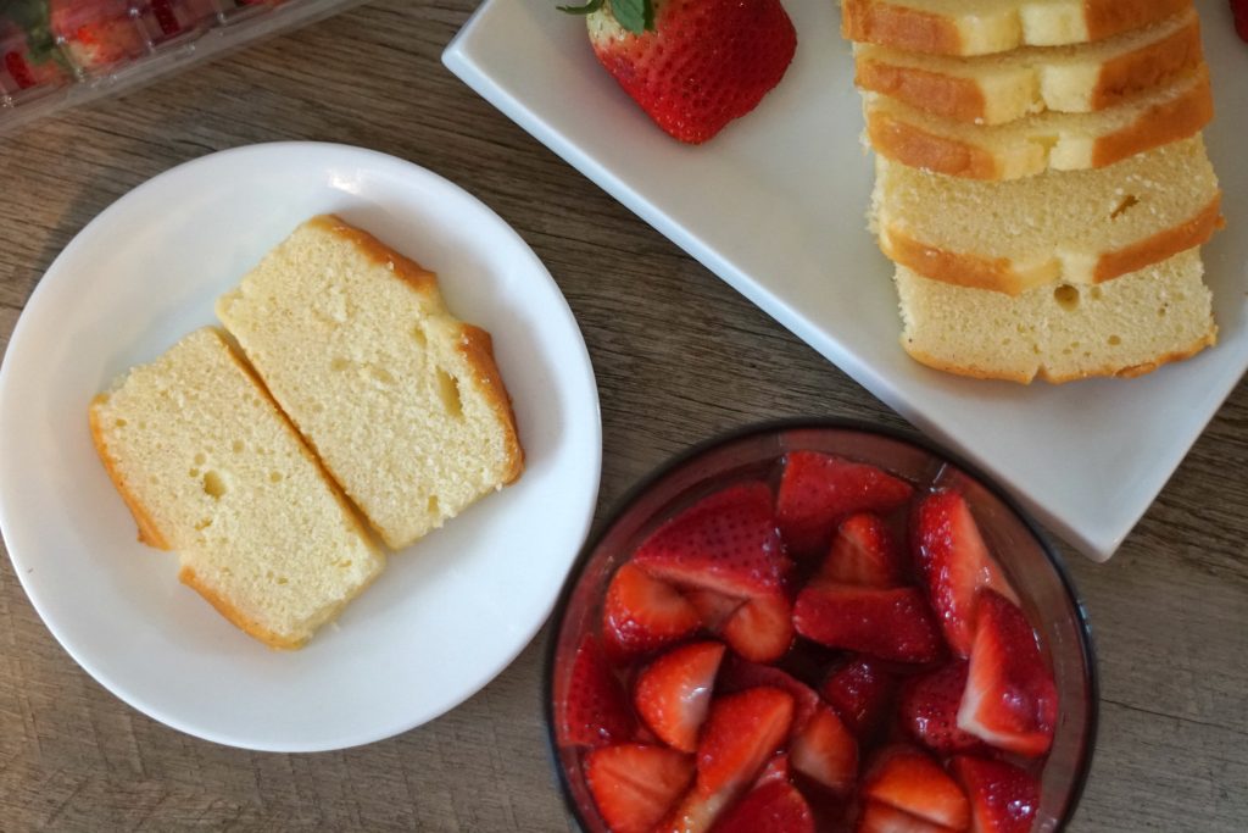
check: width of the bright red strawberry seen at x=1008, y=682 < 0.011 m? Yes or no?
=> no
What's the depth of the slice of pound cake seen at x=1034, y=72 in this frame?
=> 0.451 m
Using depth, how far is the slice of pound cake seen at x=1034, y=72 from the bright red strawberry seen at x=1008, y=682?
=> 0.164 m
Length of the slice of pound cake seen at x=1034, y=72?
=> 0.093 m
